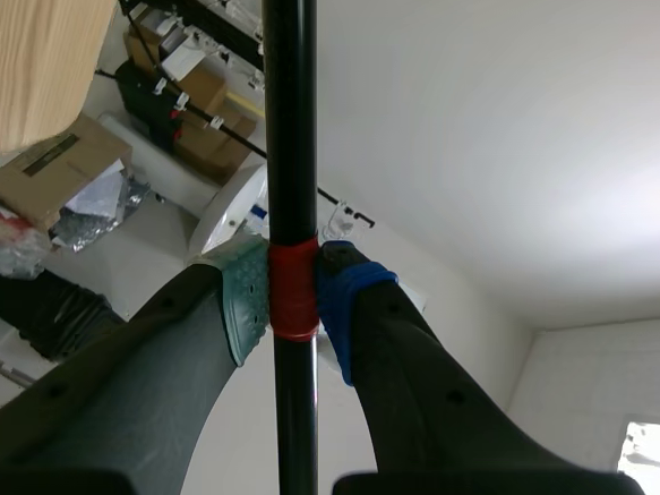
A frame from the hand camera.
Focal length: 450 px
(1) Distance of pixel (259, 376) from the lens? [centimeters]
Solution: 232.9 centimeters
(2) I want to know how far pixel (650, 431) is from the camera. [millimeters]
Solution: 1695 millimeters
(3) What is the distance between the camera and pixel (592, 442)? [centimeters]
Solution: 191.5 centimeters
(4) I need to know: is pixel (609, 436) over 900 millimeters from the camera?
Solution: Yes
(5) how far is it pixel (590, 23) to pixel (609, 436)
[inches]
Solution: 65.0 inches
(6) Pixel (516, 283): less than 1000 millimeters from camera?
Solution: No
